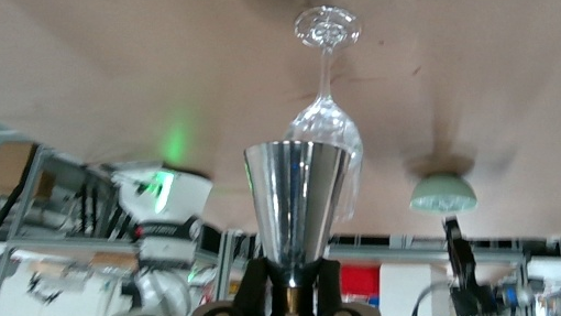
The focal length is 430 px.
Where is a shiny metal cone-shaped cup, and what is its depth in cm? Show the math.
Location: (295, 176)
Endpoints: (297, 141), (297, 285)
Apparent size = 285 - 141 = 144 px
Physical size ~ 5.2 cm
Depth = focal length * physical size / apparent size = 430 * 5.2 / 144 = 15.5 cm
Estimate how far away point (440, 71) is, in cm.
50.8
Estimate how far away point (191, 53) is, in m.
0.50
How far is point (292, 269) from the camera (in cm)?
15.3
